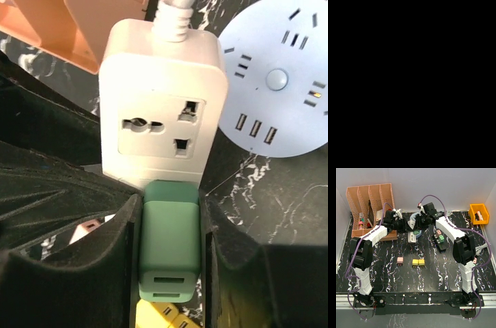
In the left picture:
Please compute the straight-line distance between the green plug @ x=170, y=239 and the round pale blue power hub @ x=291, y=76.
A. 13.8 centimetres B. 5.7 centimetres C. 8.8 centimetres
A. 13.8 centimetres
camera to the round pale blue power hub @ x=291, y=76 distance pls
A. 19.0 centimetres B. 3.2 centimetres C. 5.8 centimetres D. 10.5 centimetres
A. 19.0 centimetres
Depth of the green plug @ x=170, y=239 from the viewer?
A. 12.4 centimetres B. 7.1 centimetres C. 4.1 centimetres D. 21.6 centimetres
A. 12.4 centimetres
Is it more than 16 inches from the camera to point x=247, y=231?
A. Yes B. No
B. No
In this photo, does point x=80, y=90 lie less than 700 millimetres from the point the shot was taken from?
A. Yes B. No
A. Yes
